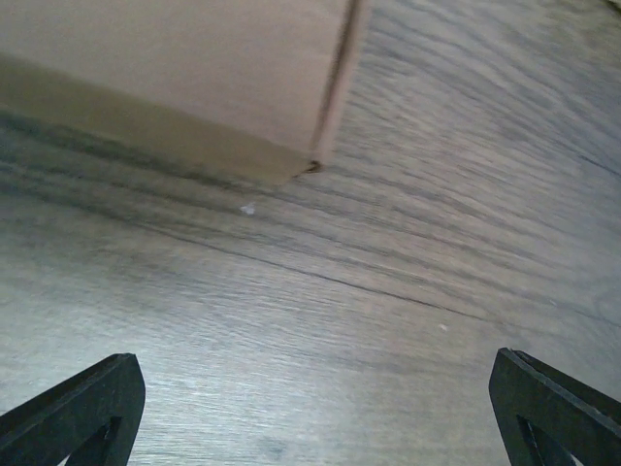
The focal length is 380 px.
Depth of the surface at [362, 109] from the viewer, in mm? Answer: 199 mm
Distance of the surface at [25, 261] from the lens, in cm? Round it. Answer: 15 cm
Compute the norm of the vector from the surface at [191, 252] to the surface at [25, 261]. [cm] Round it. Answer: 6 cm
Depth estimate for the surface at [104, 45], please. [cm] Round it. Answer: 11 cm
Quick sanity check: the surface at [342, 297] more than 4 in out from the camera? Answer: yes
